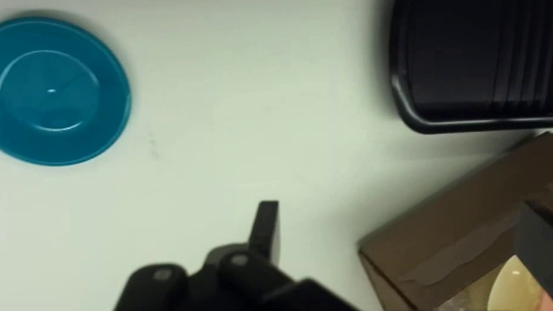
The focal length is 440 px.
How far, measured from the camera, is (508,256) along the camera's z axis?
12.51 inches

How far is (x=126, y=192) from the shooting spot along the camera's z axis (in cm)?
34.6

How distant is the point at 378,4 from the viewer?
14.30 inches

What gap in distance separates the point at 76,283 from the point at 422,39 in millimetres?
347

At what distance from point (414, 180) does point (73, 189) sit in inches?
11.52

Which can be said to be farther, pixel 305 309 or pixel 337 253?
pixel 337 253

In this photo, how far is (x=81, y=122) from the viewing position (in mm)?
319

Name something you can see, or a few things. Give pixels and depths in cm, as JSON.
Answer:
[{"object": "ridged black tray", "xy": [453, 45], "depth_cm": 38.8}, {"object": "blue plate", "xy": [49, 100], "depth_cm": 31.1}]

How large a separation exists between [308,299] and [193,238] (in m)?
0.290

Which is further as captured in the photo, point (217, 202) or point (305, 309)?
point (217, 202)

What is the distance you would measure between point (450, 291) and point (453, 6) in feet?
0.794

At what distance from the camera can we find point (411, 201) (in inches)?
16.53

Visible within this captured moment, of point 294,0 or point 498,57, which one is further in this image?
point 498,57

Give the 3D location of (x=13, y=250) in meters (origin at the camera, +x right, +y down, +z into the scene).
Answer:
(-0.190, 0.069, 0.336)

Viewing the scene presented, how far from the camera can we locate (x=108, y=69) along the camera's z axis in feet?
1.016

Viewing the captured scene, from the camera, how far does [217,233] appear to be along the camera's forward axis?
37.4 centimetres

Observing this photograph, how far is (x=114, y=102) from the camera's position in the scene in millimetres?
318

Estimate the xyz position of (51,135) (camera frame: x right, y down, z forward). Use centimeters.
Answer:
(-15.4, -1.3, 31.6)
